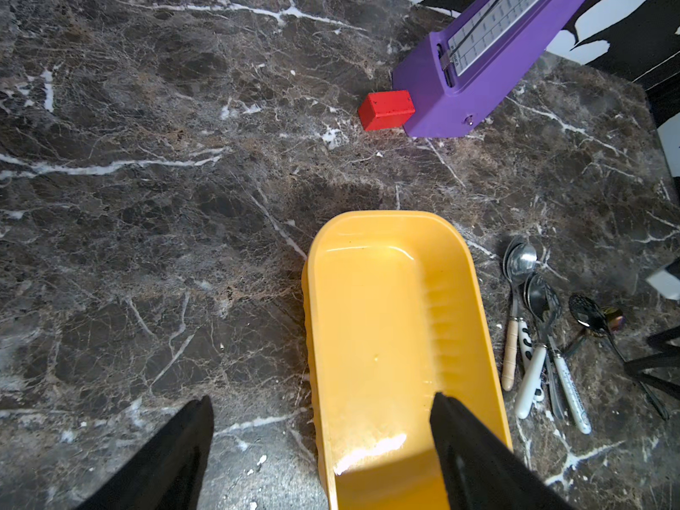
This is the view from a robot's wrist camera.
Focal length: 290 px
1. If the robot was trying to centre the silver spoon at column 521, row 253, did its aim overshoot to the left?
Yes.
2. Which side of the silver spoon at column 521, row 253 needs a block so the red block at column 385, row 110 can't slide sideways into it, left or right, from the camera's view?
Left.
